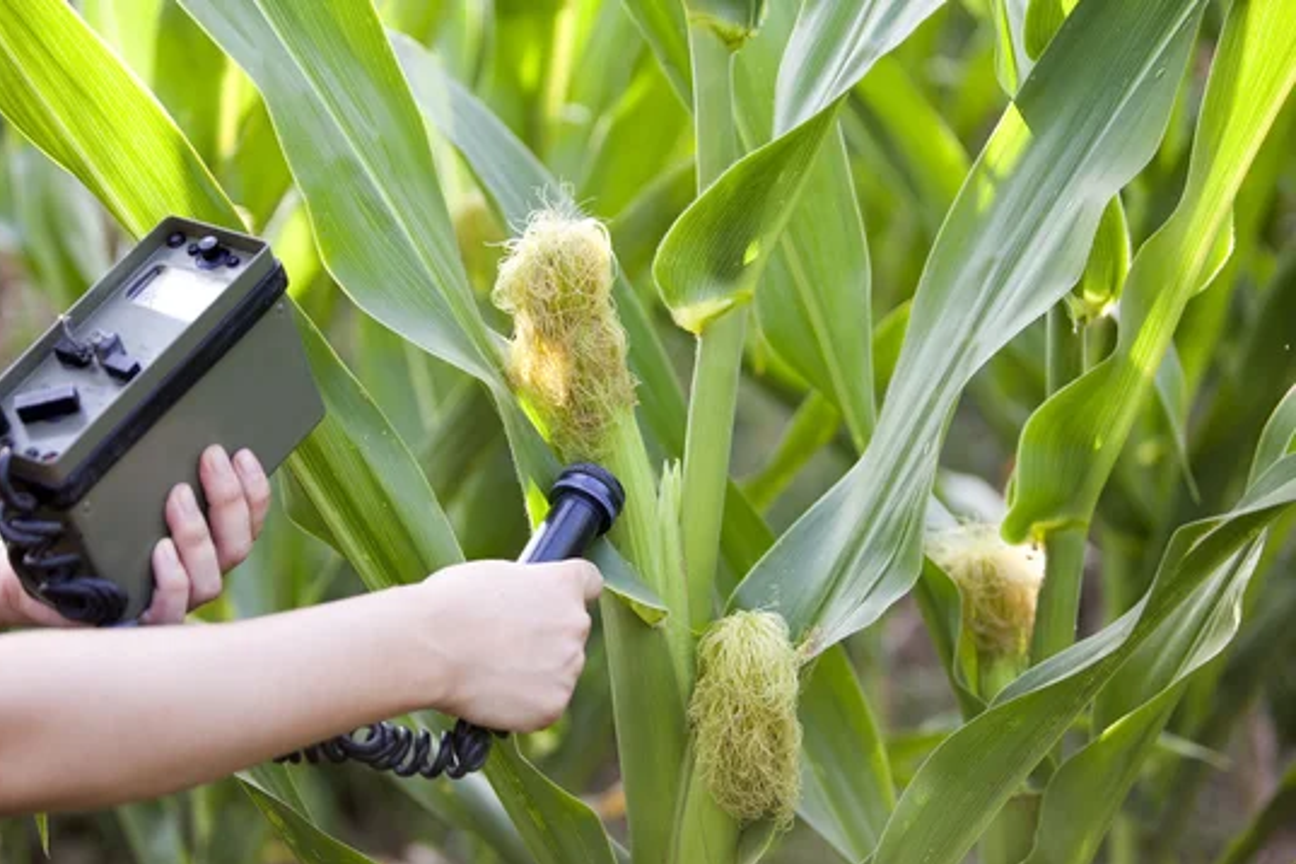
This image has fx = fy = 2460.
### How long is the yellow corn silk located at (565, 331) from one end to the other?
0.14 m

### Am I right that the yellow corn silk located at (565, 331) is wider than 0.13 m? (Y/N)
N

